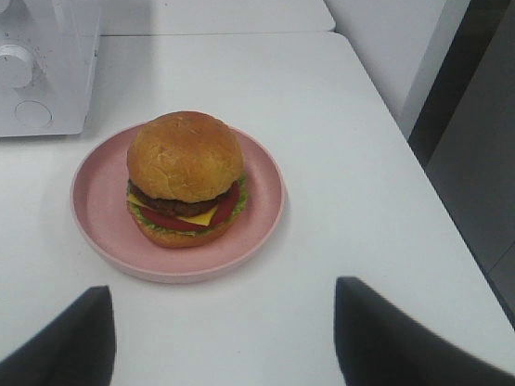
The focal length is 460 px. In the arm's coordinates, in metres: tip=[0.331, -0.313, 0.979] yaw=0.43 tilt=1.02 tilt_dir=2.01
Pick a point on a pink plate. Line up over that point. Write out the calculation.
Pink plate: pixel (101, 215)
Going straight down, the gripper lands: below the image
Error right in the image: about -0.106 m
Error up in the image: about 0.206 m
Image right, in the arm's axes = (cos(yaw), sin(yaw)) = (cos(0.43), sin(0.43)) = (0.909, 0.417)
Image up, in the arm's axes = (-sin(yaw), cos(yaw)) = (-0.417, 0.909)
Move = error right * image right + error up * image up = -0.106 * (0.909, 0.417) + 0.206 * (-0.417, 0.909) = (-0.182, 0.143) m
Goal = tip + move = (0.331, -0.313) + (-0.182, 0.143) = (0.149, -0.170) m
Distance to move = sqrt((-0.182)^2 + 0.143^2) = 0.231 m
Lined up before the move (within 0.02 m)? 0.231 >= 0.02, so no
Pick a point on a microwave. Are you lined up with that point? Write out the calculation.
Microwave: pixel (8, 51)
Going straight down, the gripper lands: below the image
Error right in the image: about -0.184 m
Error up in the image: about 0.311 m
Image right, in the arm's axes = (cos(yaw), sin(yaw)) = (cos(0.43), sin(0.43)) = (0.909, 0.417)
Image up, in the arm's axes = (-sin(yaw), cos(yaw)) = (-0.417, 0.909)
Move = error right * image right + error up * image up = -0.184 * (0.909, 0.417) + 0.311 * (-0.417, 0.909) = (-0.297, 0.206) m
Goal = tip + move = (0.331, -0.313) + (-0.297, 0.206) = (0.034, -0.107) m
Distance to move = sqrt((-0.297)^2 + 0.206^2) = 0.361 m
Lined up (within 0.02 m)? 0.361 >= 0.02, so no
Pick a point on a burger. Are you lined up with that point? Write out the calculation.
Burger: pixel (186, 186)
Going straight down, the gripper lands: below the image
Error right in the image: about -0.021 m
Error up in the image: about 0.186 m
Image right, in the arm's axes = (cos(yaw), sin(yaw)) = (cos(0.43), sin(0.43)) = (0.909, 0.417)
Image up, in the arm's axes = (-sin(yaw), cos(yaw)) = (-0.417, 0.909)
Move = error right * image right + error up * image up = -0.021 * (0.909, 0.417) + 0.186 * (-0.417, 0.909) = (-0.097, 0.160) m
Goal = tip + move = (0.331, -0.313) + (-0.097, 0.160) = (0.234, -0.153) m
Distance to move = sqrt((-0.097)^2 + 0.160^2) = 0.187 m
Lined up (within 0.02 m)? 0.187 >= 0.02, so no
